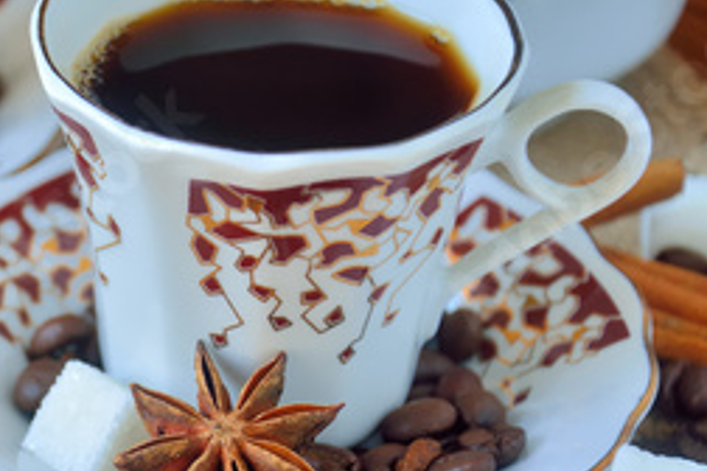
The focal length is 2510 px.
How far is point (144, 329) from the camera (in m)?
0.365
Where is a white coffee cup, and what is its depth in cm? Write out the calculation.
Position in the image: (301, 194)
Edges: (77, 166), (632, 183)
Size in pixels = sqrt((632 - 77)^2 + (183 - 166)^2) = 555 px
Real size ≈ 7.8 cm
Distance = focal length * real size / size in pixels = 2510 * 7.8 / 555 = 35.3 cm
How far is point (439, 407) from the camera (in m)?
0.362
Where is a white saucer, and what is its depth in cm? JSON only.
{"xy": [49, 273], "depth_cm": 39.8}
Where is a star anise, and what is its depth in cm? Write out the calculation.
Position in the image: (225, 447)
Edges: (116, 463), (335, 419)
Size in pixels = sqrt((335 - 116)^2 + (463 - 419)^2) = 223 px
Real size ≈ 3.1 cm
Distance = focal length * real size / size in pixels = 2510 * 3.1 / 223 = 34.9 cm
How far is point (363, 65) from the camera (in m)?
0.366
